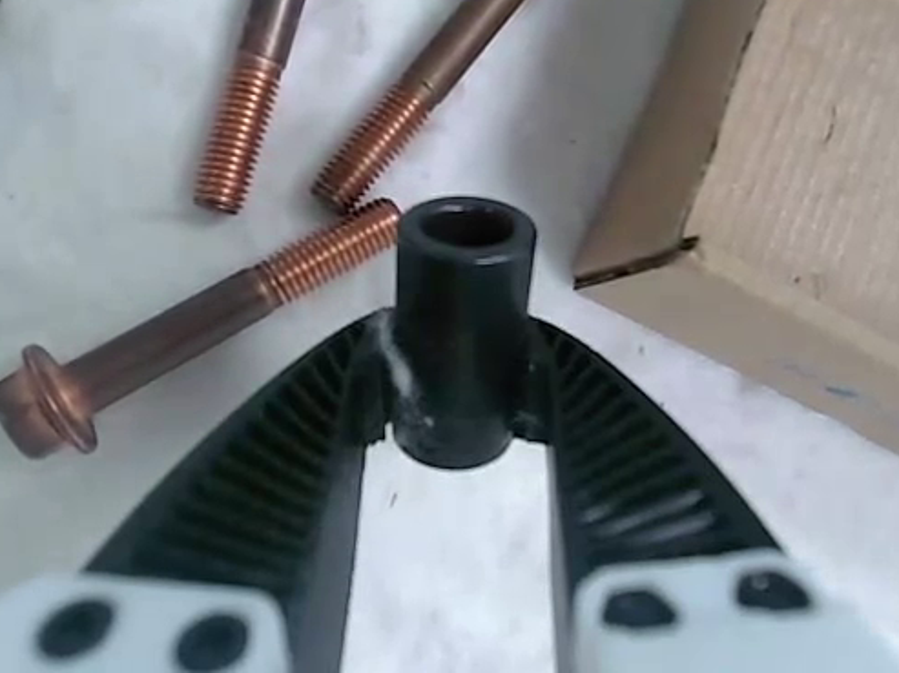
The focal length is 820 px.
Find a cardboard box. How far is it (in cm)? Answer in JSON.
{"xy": [887, 146], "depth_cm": 21.2}
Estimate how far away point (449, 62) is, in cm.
18.2
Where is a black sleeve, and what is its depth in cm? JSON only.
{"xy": [464, 327], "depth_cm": 11.9}
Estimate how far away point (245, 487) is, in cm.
9.8
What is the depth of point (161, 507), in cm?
9.5
